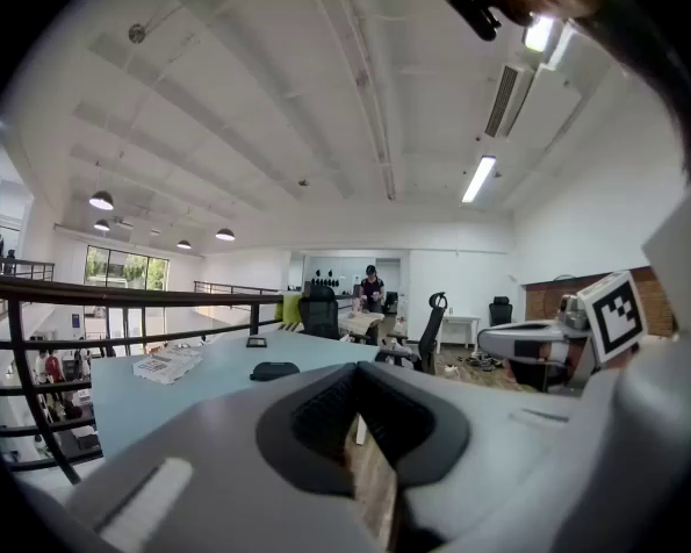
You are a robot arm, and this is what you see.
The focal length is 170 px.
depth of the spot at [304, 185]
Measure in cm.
280.8 cm
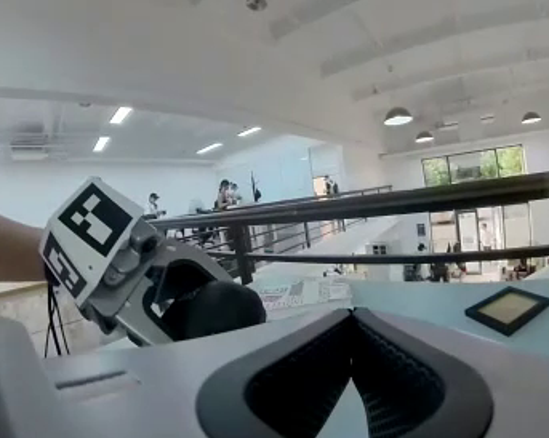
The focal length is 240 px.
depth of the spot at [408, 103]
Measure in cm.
459.5 cm
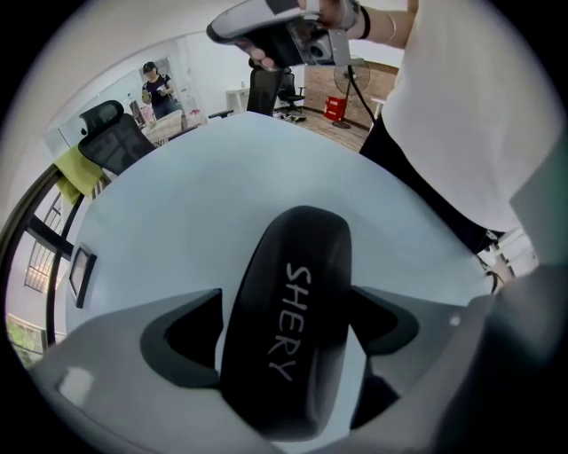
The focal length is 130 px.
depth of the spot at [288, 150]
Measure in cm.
23.5 cm
